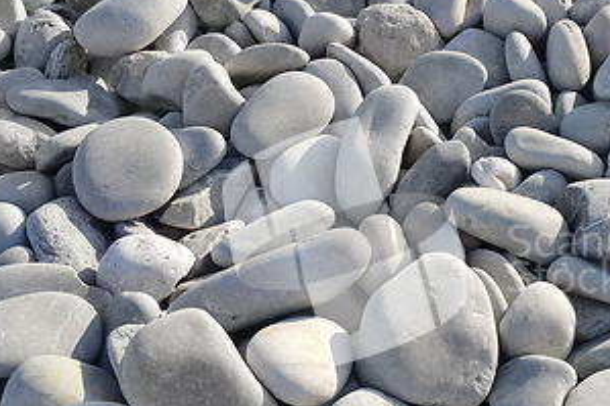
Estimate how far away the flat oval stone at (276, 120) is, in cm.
67.8
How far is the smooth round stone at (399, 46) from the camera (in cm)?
77.8
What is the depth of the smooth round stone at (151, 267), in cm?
58.9
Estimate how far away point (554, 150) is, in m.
0.661
